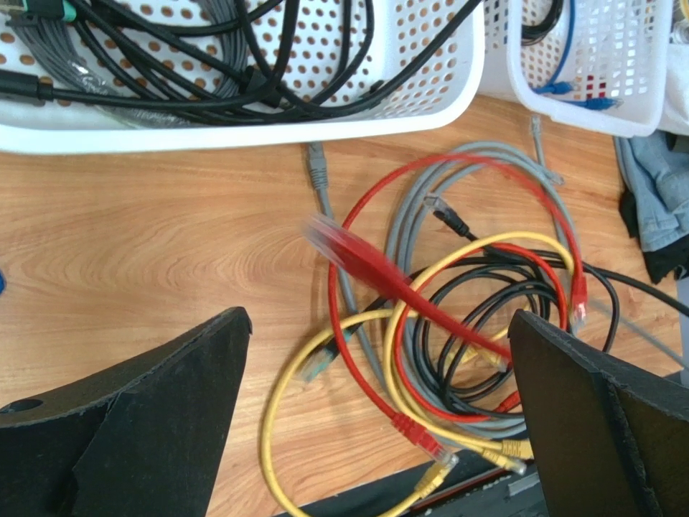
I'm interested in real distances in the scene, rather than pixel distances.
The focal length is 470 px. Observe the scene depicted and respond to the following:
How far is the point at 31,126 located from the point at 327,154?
0.19 meters

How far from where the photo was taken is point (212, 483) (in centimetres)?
12.1

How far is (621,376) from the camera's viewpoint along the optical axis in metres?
0.09

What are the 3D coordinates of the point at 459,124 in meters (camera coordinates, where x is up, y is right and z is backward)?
(0.130, 0.113, -0.447)

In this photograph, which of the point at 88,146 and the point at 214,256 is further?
the point at 214,256

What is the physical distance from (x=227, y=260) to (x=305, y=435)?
136 millimetres

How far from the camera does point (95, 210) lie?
27.6 centimetres

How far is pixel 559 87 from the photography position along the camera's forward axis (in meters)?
0.51

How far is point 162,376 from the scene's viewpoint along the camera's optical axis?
93 mm

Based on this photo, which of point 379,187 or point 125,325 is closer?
point 125,325

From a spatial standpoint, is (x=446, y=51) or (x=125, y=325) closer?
(x=125, y=325)

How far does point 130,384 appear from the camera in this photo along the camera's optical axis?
0.288 ft

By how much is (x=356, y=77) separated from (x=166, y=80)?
14.7 cm

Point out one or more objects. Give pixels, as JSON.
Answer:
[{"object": "blurred red cable", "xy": [369, 263]}]

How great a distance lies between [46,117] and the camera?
0.838 feet

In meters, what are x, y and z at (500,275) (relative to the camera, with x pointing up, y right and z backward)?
(-0.016, 0.151, -0.439)

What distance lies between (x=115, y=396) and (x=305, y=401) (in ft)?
0.87

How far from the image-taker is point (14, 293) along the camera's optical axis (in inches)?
9.97
